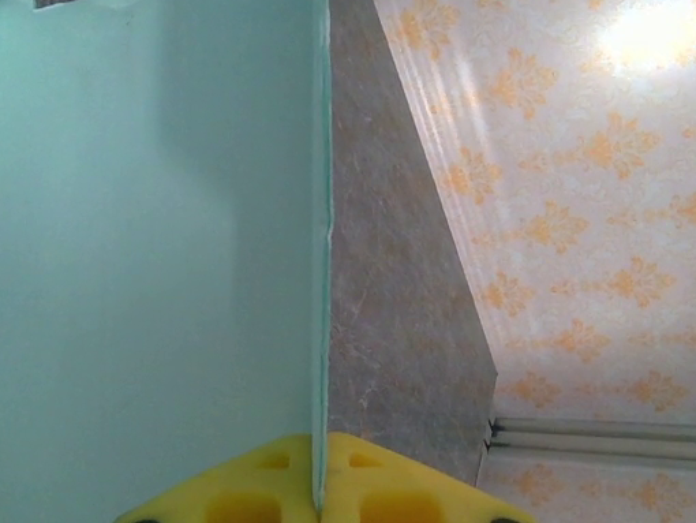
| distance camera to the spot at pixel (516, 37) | 428 millimeters |
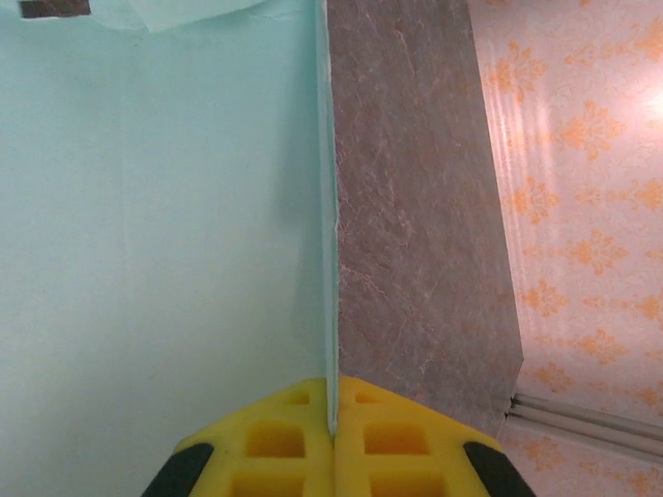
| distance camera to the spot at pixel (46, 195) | 142 millimeters |
